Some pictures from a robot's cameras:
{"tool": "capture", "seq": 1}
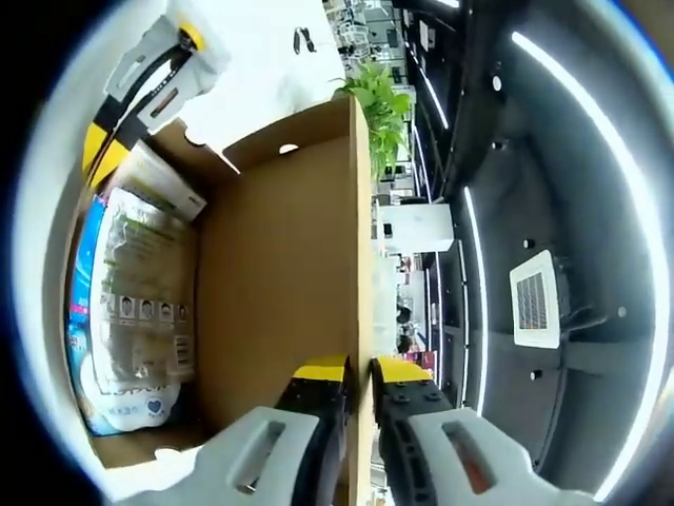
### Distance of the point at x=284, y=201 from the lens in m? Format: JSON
{"estimate_m": 0.18}

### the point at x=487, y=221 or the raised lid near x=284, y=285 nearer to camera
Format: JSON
{"estimate": "raised lid near x=284, y=285"}

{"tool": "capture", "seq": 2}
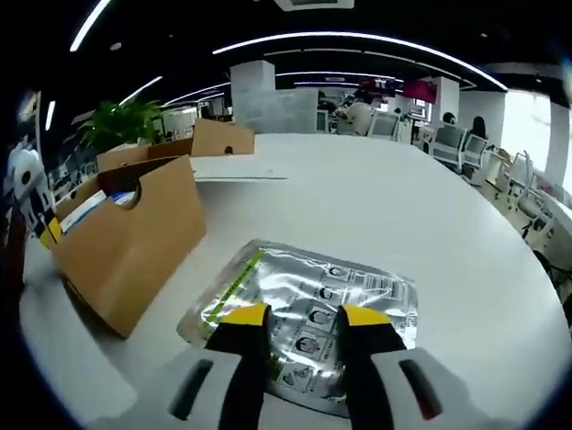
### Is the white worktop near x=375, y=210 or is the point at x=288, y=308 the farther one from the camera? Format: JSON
{"estimate": "white worktop near x=375, y=210"}

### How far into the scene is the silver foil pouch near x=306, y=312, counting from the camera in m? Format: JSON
{"estimate_m": 0.12}

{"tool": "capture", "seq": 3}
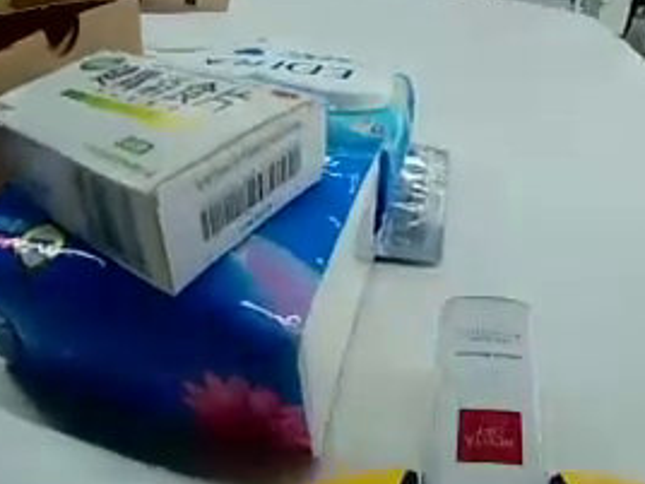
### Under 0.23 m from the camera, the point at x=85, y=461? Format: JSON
{"estimate": true}

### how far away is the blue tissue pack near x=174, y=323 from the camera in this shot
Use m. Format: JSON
{"estimate_m": 0.12}

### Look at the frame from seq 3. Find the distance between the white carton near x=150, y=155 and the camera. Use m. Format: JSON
{"estimate_m": 0.11}

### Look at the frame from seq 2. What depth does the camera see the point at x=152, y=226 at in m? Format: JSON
{"estimate_m": 0.13}

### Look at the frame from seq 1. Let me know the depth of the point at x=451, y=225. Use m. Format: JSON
{"estimate_m": 5.39}

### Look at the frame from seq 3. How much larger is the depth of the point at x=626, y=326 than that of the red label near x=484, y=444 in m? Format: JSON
{"estimate_m": 0.08}

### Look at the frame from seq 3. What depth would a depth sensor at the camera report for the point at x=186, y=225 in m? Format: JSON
{"estimate_m": 0.11}

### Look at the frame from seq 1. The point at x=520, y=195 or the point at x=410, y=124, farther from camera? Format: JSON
{"estimate": "point at x=410, y=124"}

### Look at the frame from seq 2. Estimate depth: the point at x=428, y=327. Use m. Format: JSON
{"estimate_m": 0.09}

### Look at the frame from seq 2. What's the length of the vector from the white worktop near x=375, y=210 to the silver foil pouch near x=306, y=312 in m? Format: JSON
{"estimate_m": 0.17}

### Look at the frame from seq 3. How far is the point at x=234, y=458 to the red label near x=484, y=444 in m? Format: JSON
{"estimate_m": 0.08}

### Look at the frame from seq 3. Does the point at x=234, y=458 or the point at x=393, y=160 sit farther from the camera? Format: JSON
{"estimate": "point at x=393, y=160"}

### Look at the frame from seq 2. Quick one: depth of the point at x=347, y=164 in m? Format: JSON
{"estimate_m": 0.42}

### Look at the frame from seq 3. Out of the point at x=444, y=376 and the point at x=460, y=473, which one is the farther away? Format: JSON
{"estimate": "point at x=444, y=376"}

